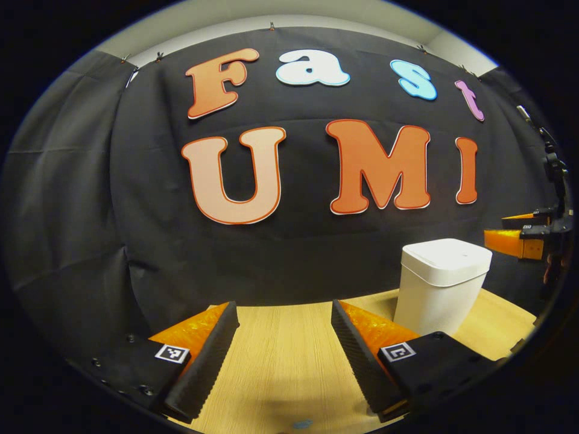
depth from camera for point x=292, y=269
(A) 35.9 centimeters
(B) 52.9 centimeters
B

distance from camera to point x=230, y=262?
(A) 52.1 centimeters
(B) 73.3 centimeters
A

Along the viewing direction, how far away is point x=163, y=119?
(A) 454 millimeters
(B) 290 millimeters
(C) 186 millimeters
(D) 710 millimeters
A

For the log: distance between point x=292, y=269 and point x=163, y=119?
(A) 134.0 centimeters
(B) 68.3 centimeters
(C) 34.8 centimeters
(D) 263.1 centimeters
B

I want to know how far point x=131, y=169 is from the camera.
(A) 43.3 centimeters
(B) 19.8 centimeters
A

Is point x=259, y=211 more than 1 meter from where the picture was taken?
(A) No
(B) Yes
A

